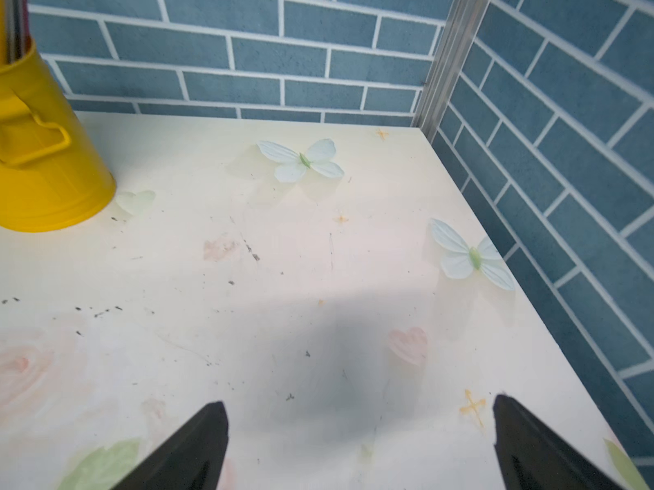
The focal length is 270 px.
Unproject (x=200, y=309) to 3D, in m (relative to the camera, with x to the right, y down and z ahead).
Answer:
(-0.104, 0.051, 0.241)

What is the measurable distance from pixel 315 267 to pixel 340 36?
305mm

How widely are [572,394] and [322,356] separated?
9.11 inches

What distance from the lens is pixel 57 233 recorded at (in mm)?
269

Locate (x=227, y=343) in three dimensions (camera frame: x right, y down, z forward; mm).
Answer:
(-78, 74, 226)

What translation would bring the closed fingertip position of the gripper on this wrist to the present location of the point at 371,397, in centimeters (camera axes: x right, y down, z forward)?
(2.7, 5.9, 11.9)

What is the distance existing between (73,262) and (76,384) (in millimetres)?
102

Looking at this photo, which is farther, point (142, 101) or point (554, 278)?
point (142, 101)

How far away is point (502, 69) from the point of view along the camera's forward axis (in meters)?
0.348

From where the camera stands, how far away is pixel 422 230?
1.078 ft

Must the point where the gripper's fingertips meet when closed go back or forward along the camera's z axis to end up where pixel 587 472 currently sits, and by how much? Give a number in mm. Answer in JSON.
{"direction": "back", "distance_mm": 38}

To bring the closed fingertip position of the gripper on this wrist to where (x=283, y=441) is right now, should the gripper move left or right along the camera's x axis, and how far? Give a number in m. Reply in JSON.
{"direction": "left", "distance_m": 0.038}

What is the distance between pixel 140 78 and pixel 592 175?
53.2 cm

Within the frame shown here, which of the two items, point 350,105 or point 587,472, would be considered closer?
point 587,472

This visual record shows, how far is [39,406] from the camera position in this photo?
0.630 feet

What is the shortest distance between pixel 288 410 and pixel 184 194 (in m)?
0.234

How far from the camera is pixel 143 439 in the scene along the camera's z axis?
0.608 feet

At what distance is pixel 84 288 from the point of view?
0.791 feet

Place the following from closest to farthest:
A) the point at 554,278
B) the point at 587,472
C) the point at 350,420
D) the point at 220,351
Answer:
1. the point at 587,472
2. the point at 350,420
3. the point at 220,351
4. the point at 554,278

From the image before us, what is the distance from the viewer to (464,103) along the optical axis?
1.359 ft

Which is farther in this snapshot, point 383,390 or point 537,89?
point 537,89

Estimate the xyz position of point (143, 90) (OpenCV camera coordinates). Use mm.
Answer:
(-236, -187, 389)

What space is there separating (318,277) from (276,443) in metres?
0.130

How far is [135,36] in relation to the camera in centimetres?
35.2

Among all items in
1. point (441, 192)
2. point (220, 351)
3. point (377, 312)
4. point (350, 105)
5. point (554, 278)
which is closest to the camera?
point (220, 351)

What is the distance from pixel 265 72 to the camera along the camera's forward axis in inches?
15.77

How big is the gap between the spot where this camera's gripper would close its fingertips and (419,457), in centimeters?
14.6
